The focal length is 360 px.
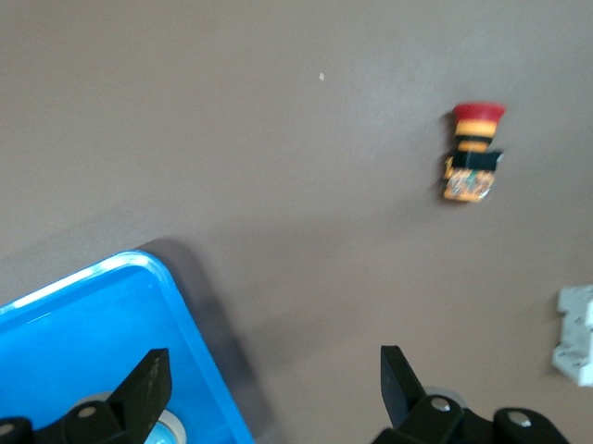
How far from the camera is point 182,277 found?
0.340 meters

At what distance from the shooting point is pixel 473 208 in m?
0.317

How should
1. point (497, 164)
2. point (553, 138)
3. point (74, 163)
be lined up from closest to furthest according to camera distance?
point (497, 164)
point (553, 138)
point (74, 163)

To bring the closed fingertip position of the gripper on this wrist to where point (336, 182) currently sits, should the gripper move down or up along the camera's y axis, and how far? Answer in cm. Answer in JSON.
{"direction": "up", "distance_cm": 9.6}

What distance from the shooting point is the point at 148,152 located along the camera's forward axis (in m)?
0.327

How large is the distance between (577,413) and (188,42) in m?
0.494

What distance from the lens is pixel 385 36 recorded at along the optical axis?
0.997 feet

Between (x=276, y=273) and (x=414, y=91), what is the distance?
0.203 meters

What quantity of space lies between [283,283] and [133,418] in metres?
0.223

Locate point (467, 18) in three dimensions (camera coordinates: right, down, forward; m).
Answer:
(0.142, -0.173, 0.298)

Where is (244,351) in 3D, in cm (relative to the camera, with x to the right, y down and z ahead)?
(-5.2, 12.4, 34.5)

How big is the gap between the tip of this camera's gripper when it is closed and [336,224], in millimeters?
178

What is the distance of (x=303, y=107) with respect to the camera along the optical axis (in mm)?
315

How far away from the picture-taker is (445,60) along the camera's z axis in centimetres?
30.4

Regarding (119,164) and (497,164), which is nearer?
(497,164)

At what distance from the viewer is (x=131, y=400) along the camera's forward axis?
114 millimetres

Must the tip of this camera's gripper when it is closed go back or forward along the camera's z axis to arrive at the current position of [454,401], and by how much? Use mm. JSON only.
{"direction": "back", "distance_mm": 59}

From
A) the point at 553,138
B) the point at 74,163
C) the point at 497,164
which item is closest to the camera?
the point at 497,164

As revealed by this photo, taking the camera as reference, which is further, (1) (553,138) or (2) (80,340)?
(2) (80,340)

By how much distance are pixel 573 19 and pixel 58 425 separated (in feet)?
1.373

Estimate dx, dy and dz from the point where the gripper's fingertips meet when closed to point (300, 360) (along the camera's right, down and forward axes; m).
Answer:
(0.013, 0.072, 0.180)

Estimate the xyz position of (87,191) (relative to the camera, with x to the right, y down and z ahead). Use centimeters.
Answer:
(-19.8, -3.1, 33.4)

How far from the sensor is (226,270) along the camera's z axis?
0.336m

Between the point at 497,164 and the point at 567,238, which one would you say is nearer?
the point at 497,164

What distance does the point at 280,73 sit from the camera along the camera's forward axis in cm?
31.2

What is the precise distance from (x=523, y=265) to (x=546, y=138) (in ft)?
0.370

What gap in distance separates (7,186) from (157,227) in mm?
150
